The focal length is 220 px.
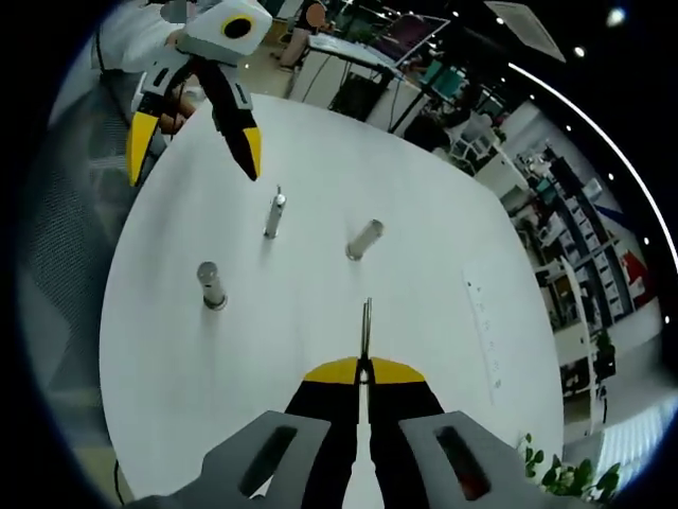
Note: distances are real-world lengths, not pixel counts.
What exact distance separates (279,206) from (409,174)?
0.396 m

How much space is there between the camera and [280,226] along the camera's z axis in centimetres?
27.8

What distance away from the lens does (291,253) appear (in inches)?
10.53

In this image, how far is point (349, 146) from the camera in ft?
1.481

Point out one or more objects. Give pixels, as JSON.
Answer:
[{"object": "cotter pin", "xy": [366, 323]}]

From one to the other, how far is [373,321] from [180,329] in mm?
223

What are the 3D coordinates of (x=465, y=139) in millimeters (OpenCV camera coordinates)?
(1293, -1379, 2076)

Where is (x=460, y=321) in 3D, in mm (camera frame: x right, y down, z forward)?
(188, 108, 352)

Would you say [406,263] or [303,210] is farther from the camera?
[406,263]

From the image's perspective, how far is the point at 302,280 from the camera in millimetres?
257

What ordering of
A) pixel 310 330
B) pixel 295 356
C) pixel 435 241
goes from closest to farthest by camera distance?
pixel 295 356, pixel 310 330, pixel 435 241

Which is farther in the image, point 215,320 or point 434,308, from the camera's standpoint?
point 434,308

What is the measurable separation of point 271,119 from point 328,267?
13.84 inches

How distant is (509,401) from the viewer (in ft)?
1.052

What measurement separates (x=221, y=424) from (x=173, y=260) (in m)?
0.178

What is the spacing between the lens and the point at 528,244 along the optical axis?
10.649 ft

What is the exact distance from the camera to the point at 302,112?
448 mm

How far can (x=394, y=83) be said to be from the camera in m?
1.499
